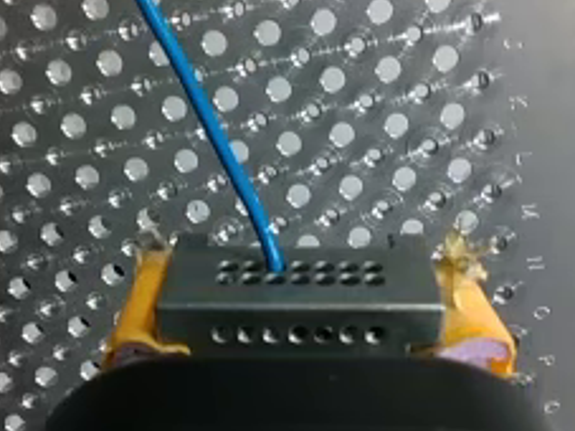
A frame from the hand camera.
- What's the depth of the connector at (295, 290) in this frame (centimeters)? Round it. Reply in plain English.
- The camera is 12 cm from the connector at (295, 290).
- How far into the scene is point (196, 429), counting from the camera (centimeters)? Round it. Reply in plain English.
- 8 cm from the camera.
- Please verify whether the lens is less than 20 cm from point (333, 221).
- No.
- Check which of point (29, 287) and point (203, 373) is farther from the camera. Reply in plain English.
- Point (29, 287) is the farther one.
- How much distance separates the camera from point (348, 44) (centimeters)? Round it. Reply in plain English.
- Roughly 27 cm.
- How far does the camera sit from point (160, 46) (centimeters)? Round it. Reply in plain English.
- 25 cm, roughly.
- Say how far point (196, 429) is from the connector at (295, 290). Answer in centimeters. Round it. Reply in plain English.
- 4 cm or so.
